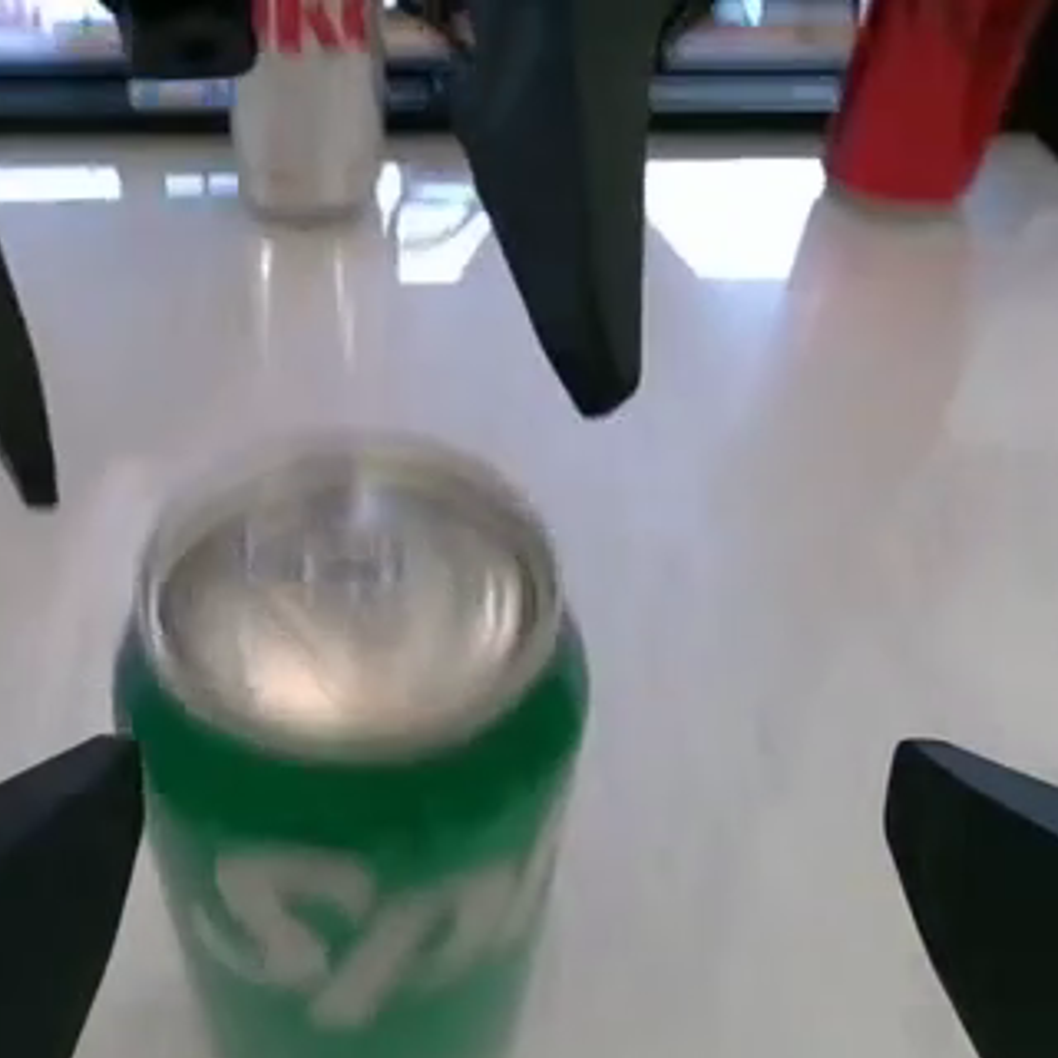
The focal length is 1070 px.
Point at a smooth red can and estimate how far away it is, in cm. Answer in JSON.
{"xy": [940, 47], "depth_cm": 41.0}
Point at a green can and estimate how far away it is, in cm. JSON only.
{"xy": [352, 689], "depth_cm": 12.2}
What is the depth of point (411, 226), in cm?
45.3
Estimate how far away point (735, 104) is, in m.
0.52
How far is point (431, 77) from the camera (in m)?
0.52
